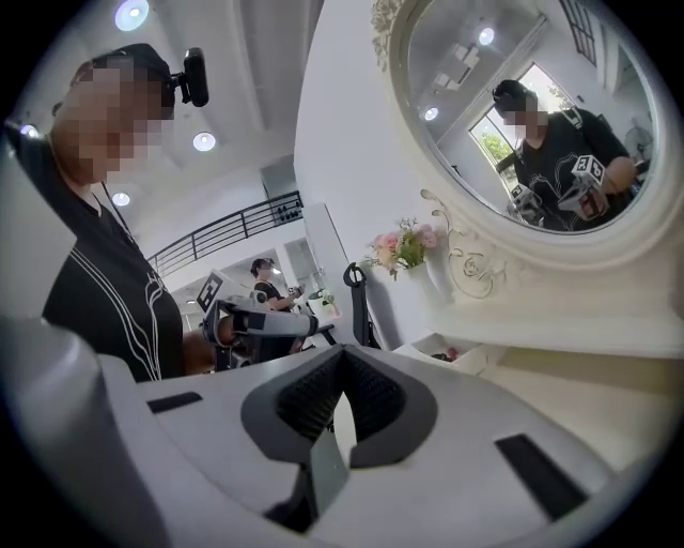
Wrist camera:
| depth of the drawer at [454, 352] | 0.312 m. |
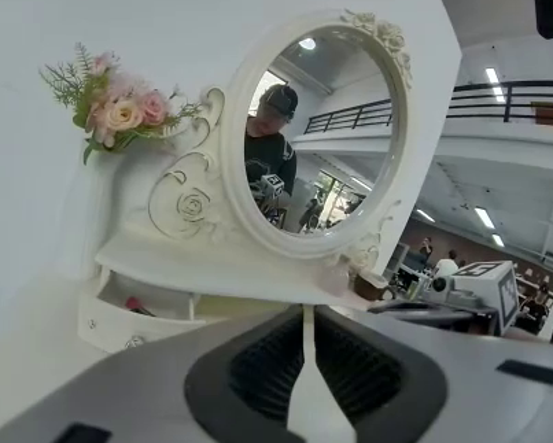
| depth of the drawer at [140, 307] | 0.325 m. |
